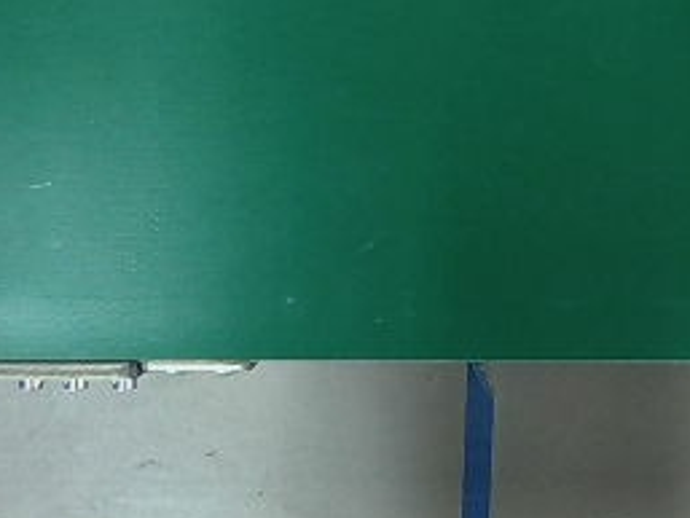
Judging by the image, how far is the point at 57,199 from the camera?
0.37 metres

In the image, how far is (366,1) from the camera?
0.37m

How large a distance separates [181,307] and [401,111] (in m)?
0.09

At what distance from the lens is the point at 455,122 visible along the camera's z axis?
371 millimetres

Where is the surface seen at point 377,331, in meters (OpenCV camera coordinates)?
(0.010, 0.022, 0.373)

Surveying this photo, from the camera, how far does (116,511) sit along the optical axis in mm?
449

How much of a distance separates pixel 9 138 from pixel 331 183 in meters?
0.10

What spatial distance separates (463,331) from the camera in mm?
372

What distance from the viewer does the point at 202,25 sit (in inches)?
14.59

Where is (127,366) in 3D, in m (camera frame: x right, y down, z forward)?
(-0.065, 0.032, 0.374)

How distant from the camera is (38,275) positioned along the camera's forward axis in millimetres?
374

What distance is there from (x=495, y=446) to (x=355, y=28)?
0.531ft

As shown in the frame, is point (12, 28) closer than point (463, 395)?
Yes

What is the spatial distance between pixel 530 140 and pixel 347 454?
0.460 ft

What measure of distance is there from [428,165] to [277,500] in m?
0.15

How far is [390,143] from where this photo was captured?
37.2 centimetres

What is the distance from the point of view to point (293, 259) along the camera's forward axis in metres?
0.37

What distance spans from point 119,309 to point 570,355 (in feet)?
0.45

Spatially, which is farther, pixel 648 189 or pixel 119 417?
pixel 119 417

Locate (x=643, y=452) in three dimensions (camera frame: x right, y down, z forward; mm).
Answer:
(107, 70, 443)

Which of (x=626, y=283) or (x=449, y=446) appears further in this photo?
(x=449, y=446)
